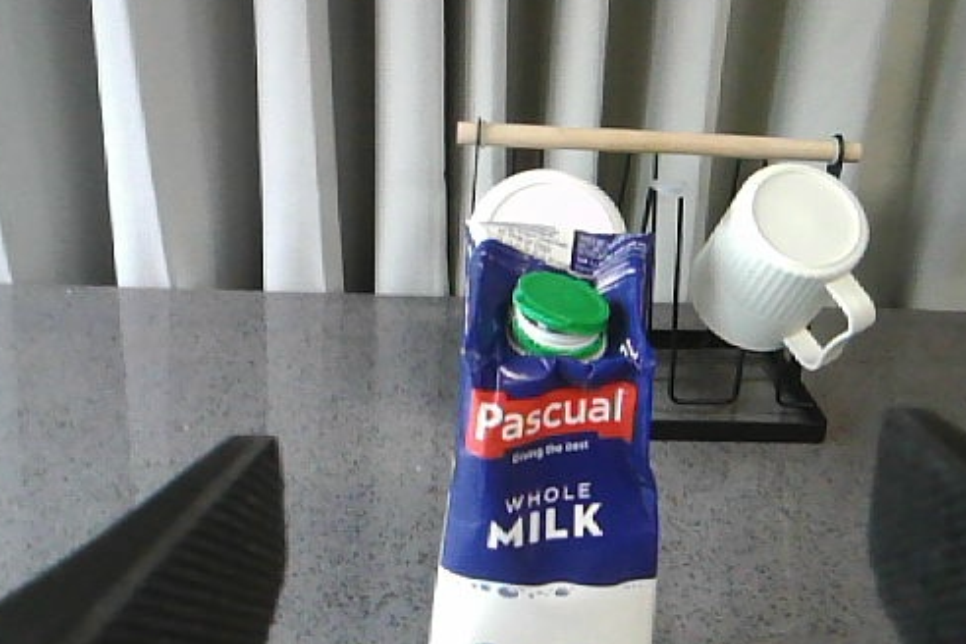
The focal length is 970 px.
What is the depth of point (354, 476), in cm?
53.0
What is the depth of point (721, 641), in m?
0.44
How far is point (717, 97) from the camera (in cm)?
73.4
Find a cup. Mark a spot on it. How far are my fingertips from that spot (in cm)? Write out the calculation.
Where the fingertips would meet: pixel (595, 520), depth: about 11.6 cm
Cup: pixel (780, 256), depth: about 52.0 cm
Ahead = object depth - fingertip depth = 52.0 - 11.6 = 40.4 cm
Right of the fingertips: about 9.8 cm
Down from the fingertips: about -2.7 cm
Distance = sqrt(ahead^2 + right^2 + down^2) = sqrt(40.4^2 + 9.8^2 + (-2.7)^2) = 41.7 cm
